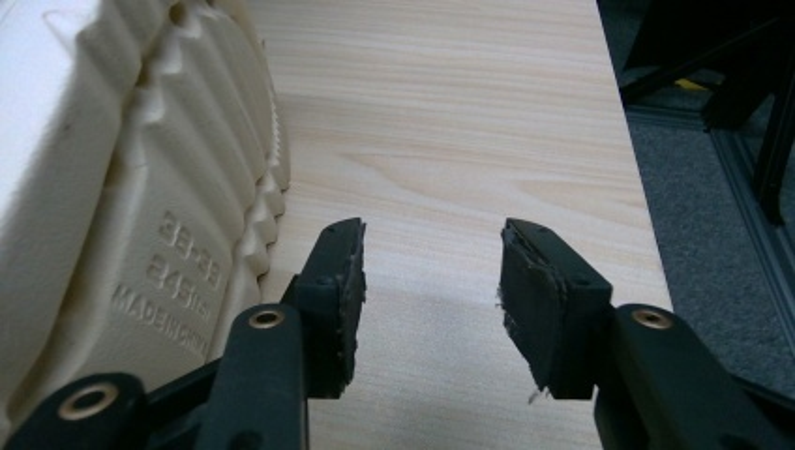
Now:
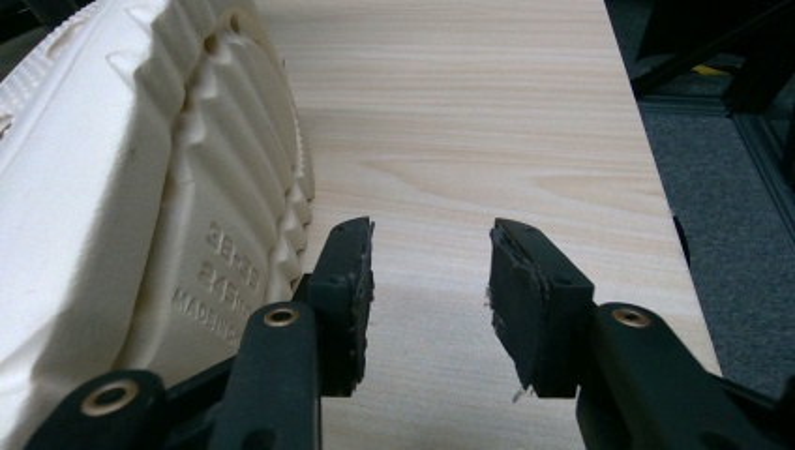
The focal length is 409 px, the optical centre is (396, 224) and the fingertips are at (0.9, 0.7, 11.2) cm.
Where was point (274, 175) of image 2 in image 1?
[245, 162]
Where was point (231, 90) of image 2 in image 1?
[199, 67]
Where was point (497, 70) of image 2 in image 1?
[488, 68]
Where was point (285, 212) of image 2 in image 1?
[256, 203]
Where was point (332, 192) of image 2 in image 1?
[307, 183]
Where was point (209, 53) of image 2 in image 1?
[174, 24]
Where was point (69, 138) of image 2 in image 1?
out of view
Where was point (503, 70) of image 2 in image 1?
[493, 68]
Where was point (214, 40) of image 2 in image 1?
[182, 10]
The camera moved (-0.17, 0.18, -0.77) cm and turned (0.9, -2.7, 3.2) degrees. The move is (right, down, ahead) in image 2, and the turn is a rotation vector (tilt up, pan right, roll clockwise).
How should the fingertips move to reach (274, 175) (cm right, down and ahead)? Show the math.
Same point in image 1: (245, 162)
Lens distortion: small, but the point shifts too little to triangulate reliably
Estimated depth: about 15.2 cm
Right of the camera = (x - centre x) * depth / focal length = (274 - 396) * 15.2 / 409 = -4.5 cm
Down from the camera = (y - centre y) * depth / focal length = (175 - 224) * 15.2 / 409 = -1.8 cm
From the fingertips = (right, down, depth) - fingertips = (-4.5, -1.8, 15.2) - (0.9, 0.7, 11.2) = (-5.4, -2.5, 4.0) cm
If I closed now, would that point be between the fingertips? no
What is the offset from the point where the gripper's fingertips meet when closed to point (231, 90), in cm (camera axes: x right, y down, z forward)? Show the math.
Same point in image 1: (199, 67)
Lens distortion: small
With the camera's turn undone = (199, 67) rotated by (-0.9, 2.7, -3.2) degrees = (215, 88)
Parallax in x = 215 - 231 = -16 px
Pixels from centre = 215 - 396 = -181 px
Depth = (focal length * move right - pixels from centre * move ahead) / parallax = (409 * (-0.17) - (-181) * (-0.77)) / (-16) = (-69.53 - 139.37) / (-16) = -208.9 / (-16) = 13.1 cm
Right of the camera = (x - centre x) * depth / focal length = (231 - 396) * 13.1 / 409 = -5.3 cm
Down from the camera = (y - centre y) * depth / focal length = (90 - 224) * 13.1 / 409 = -4.3 cm
From the fingertips = (right, down, depth) - fingertips = (-5.3, -4.3, 13.1) - (0.9, 0.7, 11.2) = (-6.2, -5.0, 1.9) cm
If I closed now, would that point be between the fingertips? no
